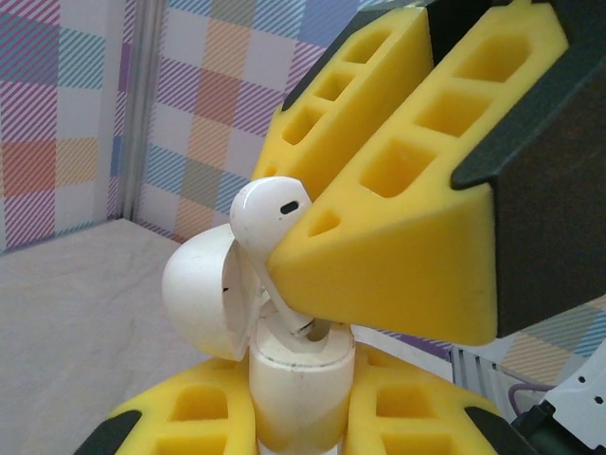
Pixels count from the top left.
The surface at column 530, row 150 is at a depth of 5 centimetres.
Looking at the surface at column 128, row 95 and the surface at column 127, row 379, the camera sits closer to the surface at column 127, row 379.
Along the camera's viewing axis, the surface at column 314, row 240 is 6 centimetres out.
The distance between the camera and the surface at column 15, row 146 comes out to 57 centimetres.
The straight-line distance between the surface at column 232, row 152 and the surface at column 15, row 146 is 35 centimetres.
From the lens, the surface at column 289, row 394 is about 6 centimetres away.
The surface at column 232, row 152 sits 73 centimetres from the camera.
